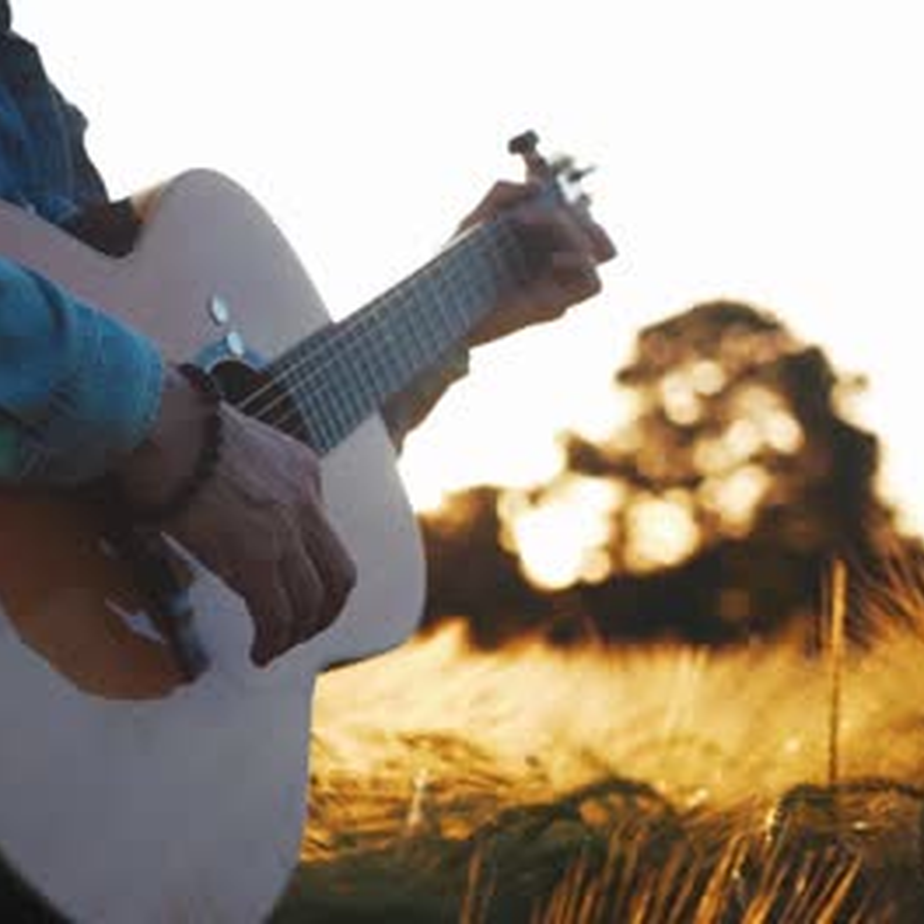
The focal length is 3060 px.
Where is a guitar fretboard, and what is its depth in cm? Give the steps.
Pixel: (393, 337)
Endpoints: (278, 425), (519, 243)
Apparent size = √((519 - 278)² + (425 - 243)²) = 302 px
Real size ≈ 30.0 cm
Depth = focal length × real size / apparent size = 3060 × 30.0 / 302 = 304.0 cm
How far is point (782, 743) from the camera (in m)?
2.950
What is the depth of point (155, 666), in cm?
234.2
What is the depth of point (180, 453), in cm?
227.6
